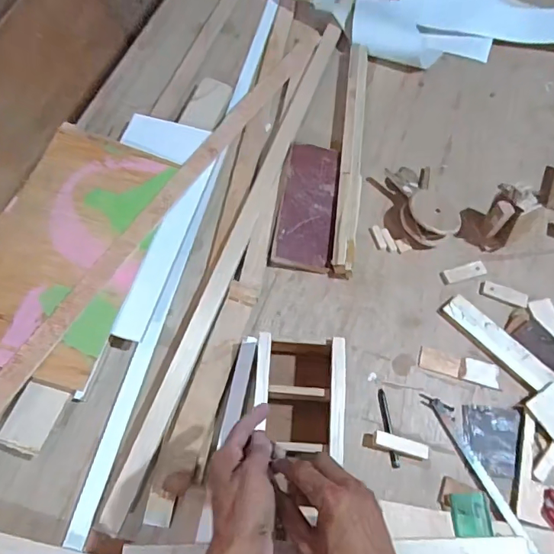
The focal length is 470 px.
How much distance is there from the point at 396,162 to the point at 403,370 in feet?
1.197

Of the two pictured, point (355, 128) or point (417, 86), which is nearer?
point (355, 128)

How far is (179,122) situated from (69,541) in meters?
0.641

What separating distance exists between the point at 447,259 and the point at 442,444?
27.9cm

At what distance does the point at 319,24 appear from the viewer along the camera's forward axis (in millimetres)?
953

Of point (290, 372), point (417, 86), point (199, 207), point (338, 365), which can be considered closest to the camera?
point (338, 365)

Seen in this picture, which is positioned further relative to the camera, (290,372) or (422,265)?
(422,265)

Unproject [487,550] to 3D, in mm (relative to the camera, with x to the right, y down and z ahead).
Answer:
(230, 300, 512)

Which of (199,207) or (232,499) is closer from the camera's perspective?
(232,499)

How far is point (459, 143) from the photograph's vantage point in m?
0.840

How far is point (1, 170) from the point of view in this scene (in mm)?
1197

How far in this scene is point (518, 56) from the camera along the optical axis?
94.6 cm

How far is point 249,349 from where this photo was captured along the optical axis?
2.152ft

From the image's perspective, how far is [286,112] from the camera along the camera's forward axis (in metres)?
0.838

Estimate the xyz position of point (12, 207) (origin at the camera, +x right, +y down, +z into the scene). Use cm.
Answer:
(-39.0, -10.3, 68.9)

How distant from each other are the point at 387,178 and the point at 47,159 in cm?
54.7

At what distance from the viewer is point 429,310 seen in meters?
0.702

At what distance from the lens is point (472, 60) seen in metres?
0.929

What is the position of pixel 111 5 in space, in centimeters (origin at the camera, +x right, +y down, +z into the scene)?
(-49.7, -81.7, 140.6)

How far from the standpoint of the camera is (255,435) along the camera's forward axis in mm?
475

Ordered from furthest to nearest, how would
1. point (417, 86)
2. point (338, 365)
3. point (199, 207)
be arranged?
point (417, 86) > point (199, 207) > point (338, 365)

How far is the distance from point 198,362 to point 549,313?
530 millimetres
